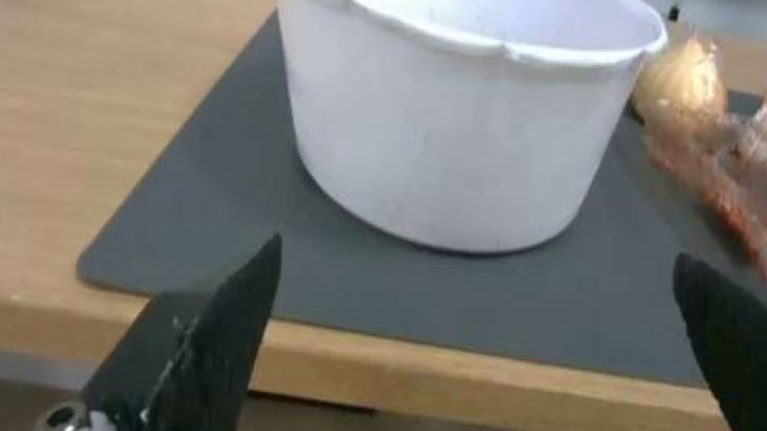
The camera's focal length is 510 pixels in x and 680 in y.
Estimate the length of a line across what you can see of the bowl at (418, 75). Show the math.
Actual size ~ 18.1 cm
Edges: (280, 25), (608, 144)
Size in the image = sqrt((608 - 280)**2 + (144 - 25)**2) = 349 px
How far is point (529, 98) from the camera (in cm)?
23.2
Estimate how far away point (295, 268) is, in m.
0.251
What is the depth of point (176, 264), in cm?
23.7
